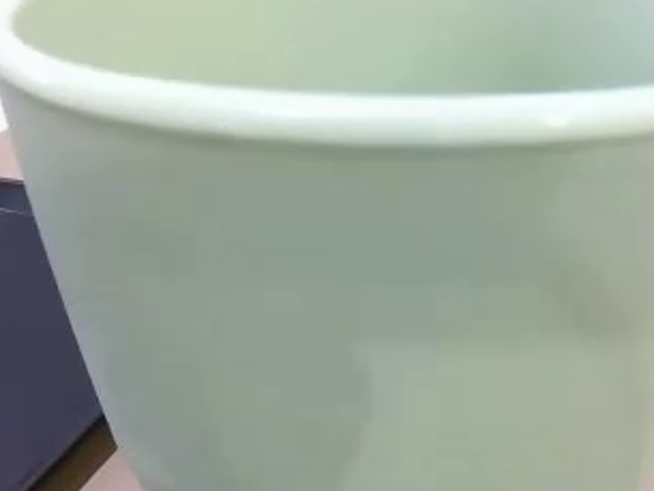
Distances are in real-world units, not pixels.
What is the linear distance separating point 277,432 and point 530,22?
70 mm

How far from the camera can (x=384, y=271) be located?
5.1 centimetres

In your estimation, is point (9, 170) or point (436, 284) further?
point (9, 170)

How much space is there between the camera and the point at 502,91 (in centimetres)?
10.9

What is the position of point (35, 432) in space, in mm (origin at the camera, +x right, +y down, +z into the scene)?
(-103, 65, 256)

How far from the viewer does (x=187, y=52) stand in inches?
4.03

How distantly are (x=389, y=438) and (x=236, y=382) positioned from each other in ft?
0.04

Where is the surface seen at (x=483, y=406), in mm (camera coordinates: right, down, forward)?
(12, 13, 59)

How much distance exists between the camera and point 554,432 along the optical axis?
62 millimetres

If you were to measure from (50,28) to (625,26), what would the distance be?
7.0 centimetres

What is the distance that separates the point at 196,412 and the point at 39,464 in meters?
0.20

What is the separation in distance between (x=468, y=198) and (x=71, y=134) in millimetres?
28

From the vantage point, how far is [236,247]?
0.05m

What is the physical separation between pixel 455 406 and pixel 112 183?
0.100 ft

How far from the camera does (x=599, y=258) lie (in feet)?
0.17

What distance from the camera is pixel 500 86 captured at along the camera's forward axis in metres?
0.11

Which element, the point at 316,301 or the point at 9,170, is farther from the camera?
the point at 9,170

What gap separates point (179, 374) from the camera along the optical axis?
0.06m

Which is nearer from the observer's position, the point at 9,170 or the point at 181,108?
the point at 181,108

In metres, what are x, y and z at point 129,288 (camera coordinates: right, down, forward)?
(-0.015, 0.003, 0.060)

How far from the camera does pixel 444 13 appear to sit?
110 mm
